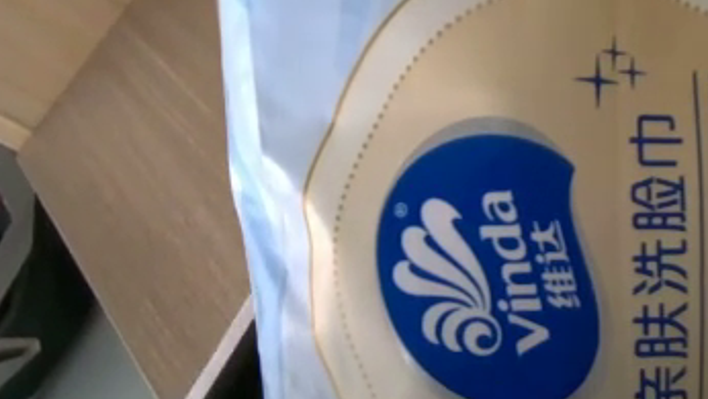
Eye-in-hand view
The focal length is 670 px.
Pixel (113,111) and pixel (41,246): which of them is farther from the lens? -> pixel (41,246)
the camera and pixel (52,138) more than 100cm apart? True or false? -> false
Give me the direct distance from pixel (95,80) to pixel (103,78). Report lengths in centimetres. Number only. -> 0.9
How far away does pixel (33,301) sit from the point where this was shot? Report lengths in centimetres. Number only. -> 139.4
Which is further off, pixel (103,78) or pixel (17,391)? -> pixel (17,391)
